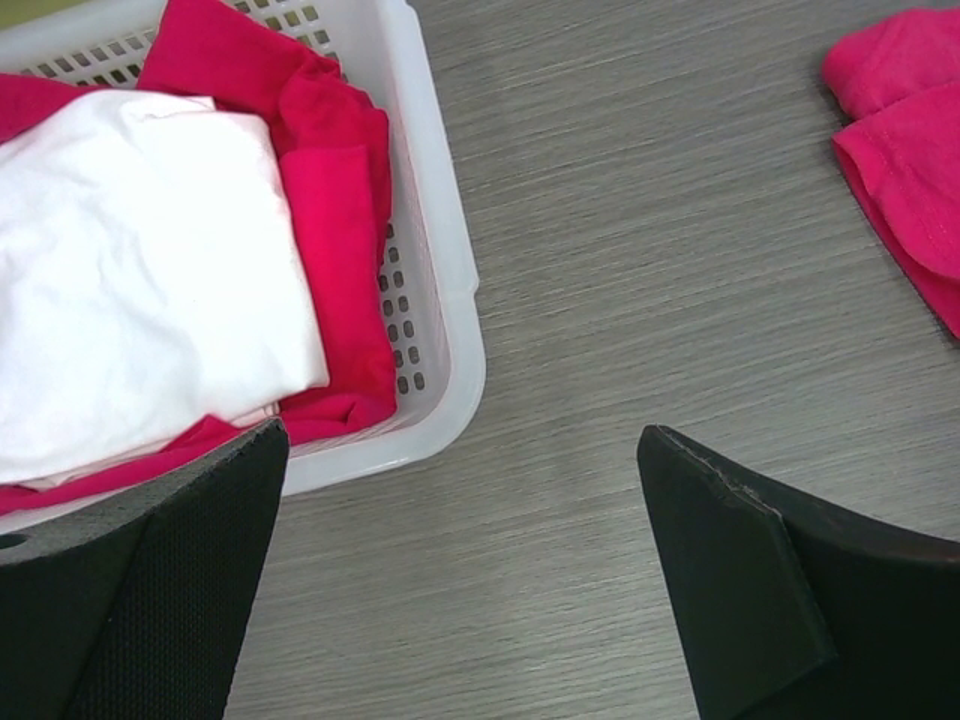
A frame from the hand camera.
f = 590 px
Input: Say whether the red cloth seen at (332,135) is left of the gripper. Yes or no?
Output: Yes
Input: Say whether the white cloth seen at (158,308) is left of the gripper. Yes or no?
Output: Yes
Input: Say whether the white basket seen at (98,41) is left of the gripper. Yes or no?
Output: Yes
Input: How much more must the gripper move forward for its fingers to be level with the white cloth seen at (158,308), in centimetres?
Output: 13.5 centimetres
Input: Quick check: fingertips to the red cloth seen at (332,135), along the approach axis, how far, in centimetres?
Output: 22.1 centimetres
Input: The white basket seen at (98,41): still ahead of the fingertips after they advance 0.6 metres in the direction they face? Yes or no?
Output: No
